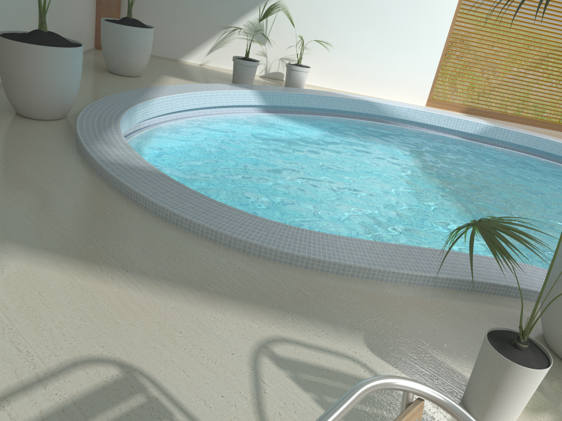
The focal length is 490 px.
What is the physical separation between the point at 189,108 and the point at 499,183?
13.0 feet

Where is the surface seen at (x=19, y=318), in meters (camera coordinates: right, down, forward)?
(-1.05, 0.43, 1.96)

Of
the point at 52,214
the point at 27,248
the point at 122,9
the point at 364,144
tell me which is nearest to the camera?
the point at 27,248

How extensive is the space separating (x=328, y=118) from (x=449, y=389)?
6012 mm

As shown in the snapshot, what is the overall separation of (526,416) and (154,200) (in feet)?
7.36

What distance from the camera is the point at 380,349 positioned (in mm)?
2224

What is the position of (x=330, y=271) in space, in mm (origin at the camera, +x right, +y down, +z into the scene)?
(281, 346, 2753)

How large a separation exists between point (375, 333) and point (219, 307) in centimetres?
75

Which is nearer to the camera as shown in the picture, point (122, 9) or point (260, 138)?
point (260, 138)

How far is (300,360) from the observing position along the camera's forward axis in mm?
2053

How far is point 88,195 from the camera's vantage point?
3.06 meters

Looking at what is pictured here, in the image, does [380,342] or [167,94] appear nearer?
[380,342]

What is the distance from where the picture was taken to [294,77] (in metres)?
7.83

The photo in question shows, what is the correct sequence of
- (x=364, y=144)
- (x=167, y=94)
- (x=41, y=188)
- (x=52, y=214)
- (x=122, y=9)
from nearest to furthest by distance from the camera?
(x=52, y=214) < (x=41, y=188) < (x=167, y=94) < (x=364, y=144) < (x=122, y=9)

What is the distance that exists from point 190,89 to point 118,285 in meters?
4.20

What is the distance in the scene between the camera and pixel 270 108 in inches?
284

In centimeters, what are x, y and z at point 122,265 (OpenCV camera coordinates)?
(-79, 28, 244)

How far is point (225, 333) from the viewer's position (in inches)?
83.5

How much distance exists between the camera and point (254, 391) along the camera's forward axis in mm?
1846

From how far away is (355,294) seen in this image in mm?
2614

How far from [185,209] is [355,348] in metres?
1.36

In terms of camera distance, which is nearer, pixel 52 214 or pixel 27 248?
pixel 27 248

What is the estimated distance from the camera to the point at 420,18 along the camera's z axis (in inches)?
320
